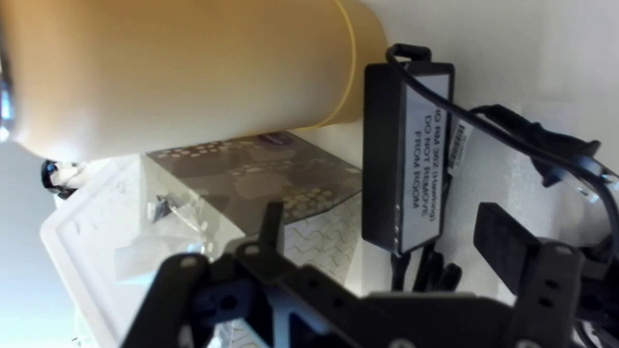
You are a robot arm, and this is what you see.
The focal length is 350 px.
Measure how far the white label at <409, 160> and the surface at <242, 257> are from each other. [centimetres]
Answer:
They're about 10.6 cm apart.
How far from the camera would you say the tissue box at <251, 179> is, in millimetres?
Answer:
I'd estimate 230 mm.
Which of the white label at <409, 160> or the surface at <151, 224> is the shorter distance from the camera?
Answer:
The white label at <409, 160>, it seems.
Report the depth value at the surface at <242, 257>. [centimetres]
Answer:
I'd estimate 11.1 cm.
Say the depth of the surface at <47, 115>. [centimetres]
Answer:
It's 11.2 cm away.
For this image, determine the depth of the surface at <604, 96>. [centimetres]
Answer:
Looks like 17.8 cm.
